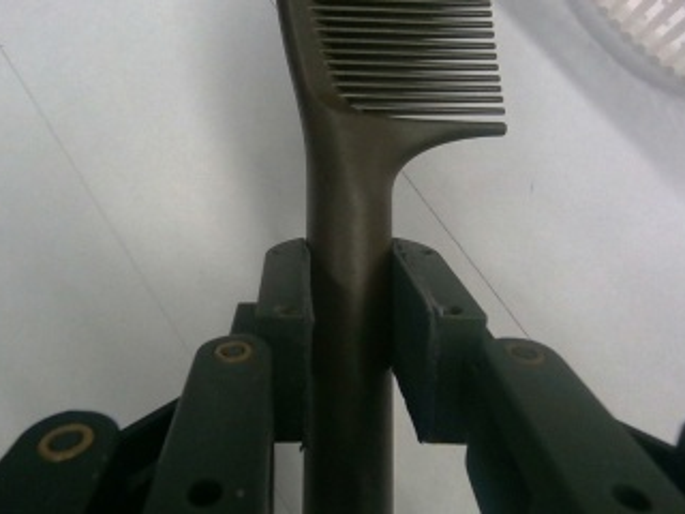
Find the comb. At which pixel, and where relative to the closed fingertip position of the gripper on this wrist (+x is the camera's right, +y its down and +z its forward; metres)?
[356,161], offset (0.003, -0.024, -0.027)

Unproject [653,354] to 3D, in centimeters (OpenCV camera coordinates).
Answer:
(10.1, 3.2, 15.9)

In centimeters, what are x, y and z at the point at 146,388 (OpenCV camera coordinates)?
(-6.1, 4.1, 14.0)

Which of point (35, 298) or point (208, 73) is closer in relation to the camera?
point (35, 298)

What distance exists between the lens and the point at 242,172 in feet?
0.516

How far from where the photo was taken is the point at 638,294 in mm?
163

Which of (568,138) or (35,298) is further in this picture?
(568,138)

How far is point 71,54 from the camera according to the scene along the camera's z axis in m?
0.159

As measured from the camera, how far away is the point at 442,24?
91 millimetres

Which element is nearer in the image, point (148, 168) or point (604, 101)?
point (148, 168)

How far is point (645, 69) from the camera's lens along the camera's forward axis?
0.181 meters

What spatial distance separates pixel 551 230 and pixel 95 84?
0.548 ft

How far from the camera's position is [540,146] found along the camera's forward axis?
170 millimetres

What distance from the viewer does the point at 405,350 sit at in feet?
0.268

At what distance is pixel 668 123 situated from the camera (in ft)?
0.583

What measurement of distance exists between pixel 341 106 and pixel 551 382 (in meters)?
0.057

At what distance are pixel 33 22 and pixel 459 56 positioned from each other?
159 mm
